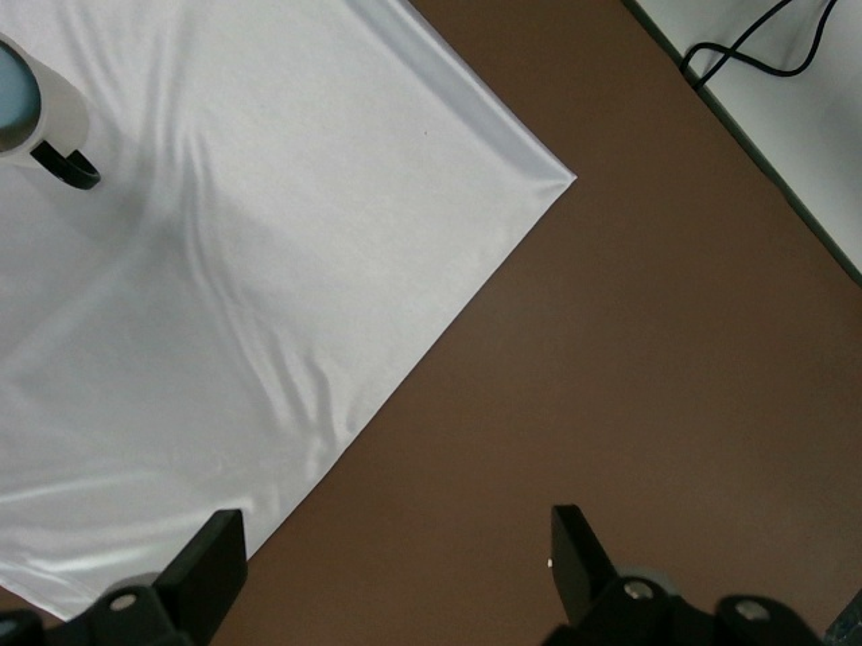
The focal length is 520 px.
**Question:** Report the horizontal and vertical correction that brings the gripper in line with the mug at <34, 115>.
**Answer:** 0.283m left; 0.189m up

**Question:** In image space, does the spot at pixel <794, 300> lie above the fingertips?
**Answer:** yes

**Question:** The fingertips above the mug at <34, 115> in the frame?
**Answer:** no

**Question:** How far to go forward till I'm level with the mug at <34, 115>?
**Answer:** 0.245m

